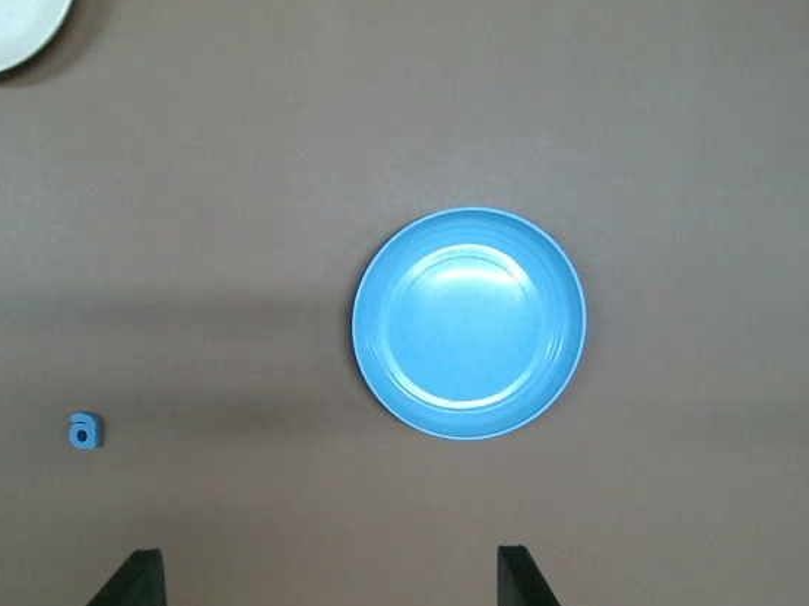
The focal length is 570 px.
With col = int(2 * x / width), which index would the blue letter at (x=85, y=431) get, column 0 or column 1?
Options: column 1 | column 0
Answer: column 0
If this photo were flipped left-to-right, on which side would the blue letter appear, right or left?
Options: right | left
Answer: right
